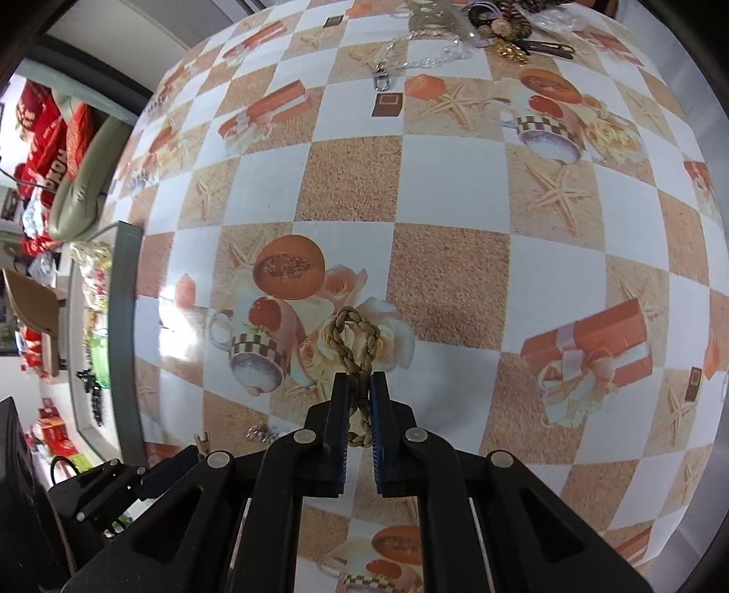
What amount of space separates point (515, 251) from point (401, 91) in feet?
0.458

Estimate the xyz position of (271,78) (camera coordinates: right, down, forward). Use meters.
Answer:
(-0.084, -0.229, 0.195)

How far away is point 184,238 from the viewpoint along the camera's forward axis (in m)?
0.207

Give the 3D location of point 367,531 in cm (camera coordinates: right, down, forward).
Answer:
(0.7, 14.8, 14.8)

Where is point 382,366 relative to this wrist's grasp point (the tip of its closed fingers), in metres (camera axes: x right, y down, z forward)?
(0.012, -0.006, 0.023)

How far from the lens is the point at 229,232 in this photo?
19.0 centimetres

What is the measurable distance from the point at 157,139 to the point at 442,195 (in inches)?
14.65

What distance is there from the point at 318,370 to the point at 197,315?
113mm

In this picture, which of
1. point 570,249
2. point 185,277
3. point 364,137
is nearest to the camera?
point 570,249

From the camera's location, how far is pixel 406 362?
14.9 centimetres

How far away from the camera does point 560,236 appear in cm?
12.5

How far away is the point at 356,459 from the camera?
0.153m

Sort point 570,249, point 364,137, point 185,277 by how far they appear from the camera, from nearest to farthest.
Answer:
point 570,249
point 364,137
point 185,277

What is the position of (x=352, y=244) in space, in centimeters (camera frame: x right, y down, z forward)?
(-0.3, -3.9, 16.1)

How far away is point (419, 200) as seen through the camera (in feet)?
0.493

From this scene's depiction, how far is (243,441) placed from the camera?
0.178 m

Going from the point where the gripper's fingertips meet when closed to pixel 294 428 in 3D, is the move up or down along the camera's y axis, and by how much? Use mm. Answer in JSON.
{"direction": "down", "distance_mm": 38}

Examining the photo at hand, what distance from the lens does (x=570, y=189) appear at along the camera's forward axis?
0.122 meters

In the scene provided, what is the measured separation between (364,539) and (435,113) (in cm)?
29.4

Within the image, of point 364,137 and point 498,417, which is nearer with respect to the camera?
point 498,417

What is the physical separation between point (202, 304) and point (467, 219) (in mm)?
195

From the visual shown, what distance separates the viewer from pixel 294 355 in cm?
16.8

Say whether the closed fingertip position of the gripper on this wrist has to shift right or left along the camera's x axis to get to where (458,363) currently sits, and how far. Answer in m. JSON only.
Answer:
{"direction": "right", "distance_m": 0.052}

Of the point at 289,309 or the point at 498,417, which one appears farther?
the point at 289,309

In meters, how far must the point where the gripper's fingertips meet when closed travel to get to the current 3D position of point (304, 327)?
0.057

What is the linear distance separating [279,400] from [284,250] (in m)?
0.096

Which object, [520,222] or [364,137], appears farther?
[364,137]
